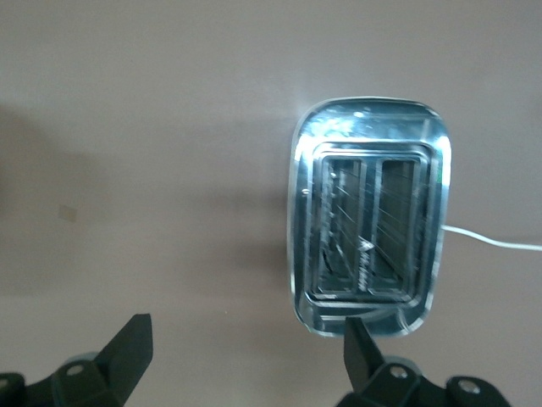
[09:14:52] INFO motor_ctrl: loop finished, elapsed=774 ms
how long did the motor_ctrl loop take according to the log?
774 ms
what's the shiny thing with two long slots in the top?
it's a toaster, seen from above.
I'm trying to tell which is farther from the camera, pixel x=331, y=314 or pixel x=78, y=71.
pixel x=78, y=71
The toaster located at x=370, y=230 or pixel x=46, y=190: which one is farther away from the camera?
pixel x=46, y=190
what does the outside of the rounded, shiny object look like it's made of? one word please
metal
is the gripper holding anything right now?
no, its fingers are open with nothing between them.
